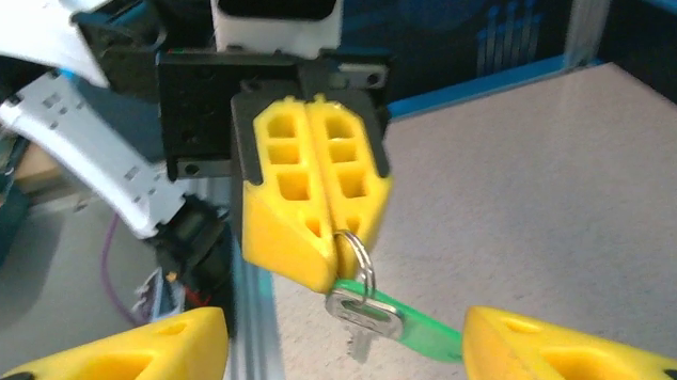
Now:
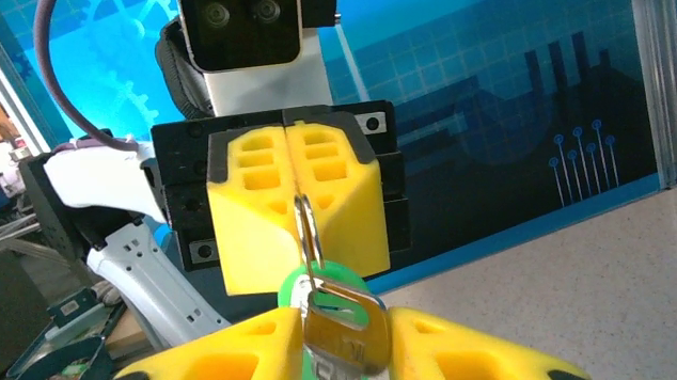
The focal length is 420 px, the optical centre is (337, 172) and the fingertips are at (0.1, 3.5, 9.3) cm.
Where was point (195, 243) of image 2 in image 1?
[183, 162]
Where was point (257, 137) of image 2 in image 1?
[281, 115]
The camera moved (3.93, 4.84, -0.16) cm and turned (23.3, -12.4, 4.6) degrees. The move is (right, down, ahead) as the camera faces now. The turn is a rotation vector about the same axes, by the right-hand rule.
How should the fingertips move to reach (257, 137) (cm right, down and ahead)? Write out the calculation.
Same point in image 1: (281, 115)
Lens distortion: small
Corrected for the turn = (281, 115) rotated by (-23.3, 12.4, -4.6) degrees = (376, 290)
Shift in y = 290 - 137 = 153 px
Pixels from centre = 290 - 172 = 118 px
Depth = (focal length * move down - pixels from centre * move ahead) / shift = (420 * 4.84 - 118 * (-0.16)) / 153 = (2032.8 - (-18.88)) / 153 = 2051.68 / 153 = 13.4 cm
Right of the camera = (x - centre x) * depth / focal length = (257 - 337) * 13.4 / 420 = -2.6 cm
Down from the camera = (y - centre y) * depth / focal length = (137 - 172) * 13.4 / 420 = -1.1 cm
From the fingertips = (right, down, depth) - fingertips = (-2.6, -1.1, 13.4) - (0.1, 3.5, 9.3) = (-2.7, -4.6, 4.1) cm
Is that point where the fingertips would close? no
